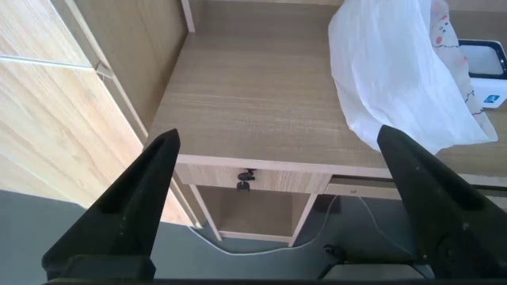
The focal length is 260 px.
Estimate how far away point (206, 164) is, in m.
0.42
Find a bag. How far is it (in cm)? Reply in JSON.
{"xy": [400, 66], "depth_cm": 34.6}
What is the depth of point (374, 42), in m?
0.37
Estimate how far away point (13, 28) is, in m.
0.32
